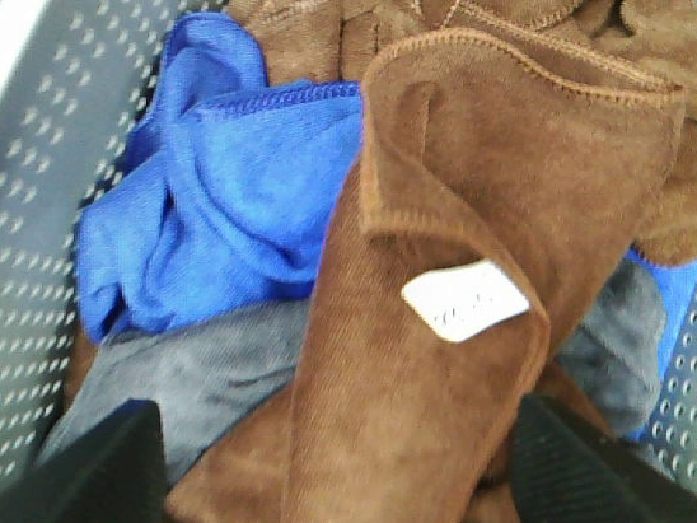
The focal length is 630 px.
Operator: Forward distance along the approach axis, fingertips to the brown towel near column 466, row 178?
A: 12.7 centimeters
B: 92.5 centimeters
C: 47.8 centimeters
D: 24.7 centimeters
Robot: A
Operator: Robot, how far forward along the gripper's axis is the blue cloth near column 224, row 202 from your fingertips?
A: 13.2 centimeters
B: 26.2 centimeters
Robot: A
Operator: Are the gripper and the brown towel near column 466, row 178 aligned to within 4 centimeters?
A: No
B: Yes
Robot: A
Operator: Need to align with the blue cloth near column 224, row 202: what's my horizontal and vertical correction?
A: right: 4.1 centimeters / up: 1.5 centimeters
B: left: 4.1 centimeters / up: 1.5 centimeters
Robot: B
